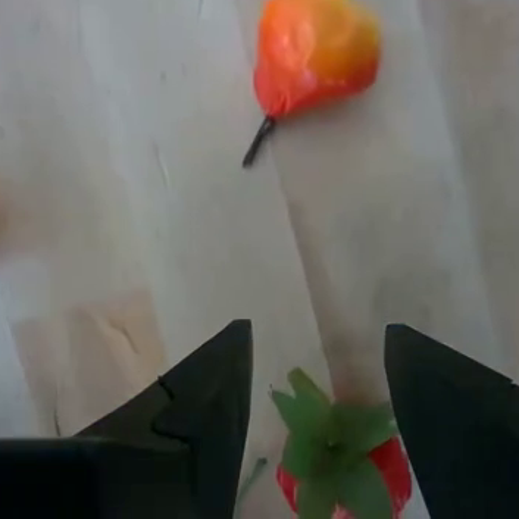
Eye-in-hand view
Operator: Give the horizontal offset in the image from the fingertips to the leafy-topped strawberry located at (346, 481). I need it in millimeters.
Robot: right: 5
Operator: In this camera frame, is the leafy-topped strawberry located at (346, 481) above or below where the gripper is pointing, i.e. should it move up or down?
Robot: down
